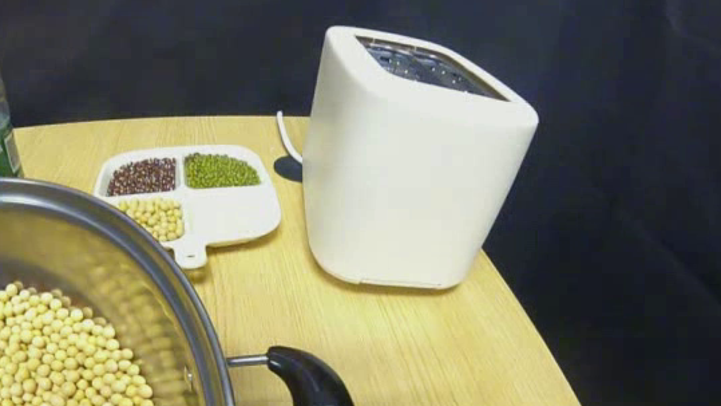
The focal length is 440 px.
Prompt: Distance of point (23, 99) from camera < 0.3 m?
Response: No.

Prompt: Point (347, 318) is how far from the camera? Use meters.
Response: 0.282 m.

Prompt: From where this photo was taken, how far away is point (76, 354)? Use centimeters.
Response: 16.1 cm.

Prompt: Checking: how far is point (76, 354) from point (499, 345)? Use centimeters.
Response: 27.7 cm.

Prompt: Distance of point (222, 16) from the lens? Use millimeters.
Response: 506 mm.

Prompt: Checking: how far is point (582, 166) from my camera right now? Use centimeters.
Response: 64.3 cm.

